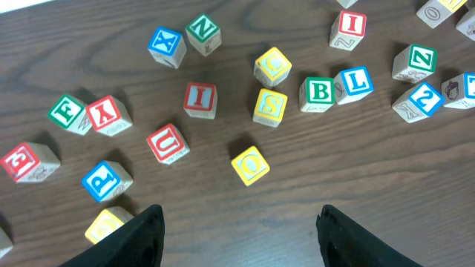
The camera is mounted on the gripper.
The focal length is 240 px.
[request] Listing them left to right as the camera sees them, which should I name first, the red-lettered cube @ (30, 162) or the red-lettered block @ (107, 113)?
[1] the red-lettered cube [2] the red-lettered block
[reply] [1]
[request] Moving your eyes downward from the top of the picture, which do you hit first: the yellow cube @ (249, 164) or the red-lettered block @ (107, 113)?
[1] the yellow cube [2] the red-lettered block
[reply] [2]
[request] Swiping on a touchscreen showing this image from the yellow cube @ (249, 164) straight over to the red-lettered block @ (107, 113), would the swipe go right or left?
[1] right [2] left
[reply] [2]
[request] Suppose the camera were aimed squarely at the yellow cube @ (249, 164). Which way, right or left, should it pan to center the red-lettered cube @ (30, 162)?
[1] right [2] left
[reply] [2]
